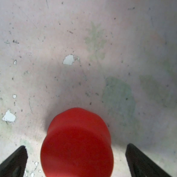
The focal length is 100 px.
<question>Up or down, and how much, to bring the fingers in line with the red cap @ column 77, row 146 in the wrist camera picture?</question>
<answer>Up by 1.8 centimetres</answer>
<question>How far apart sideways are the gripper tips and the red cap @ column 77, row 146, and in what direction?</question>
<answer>Right by 0.2 centimetres</answer>
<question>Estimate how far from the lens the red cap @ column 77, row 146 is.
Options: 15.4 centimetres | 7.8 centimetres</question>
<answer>7.8 centimetres</answer>
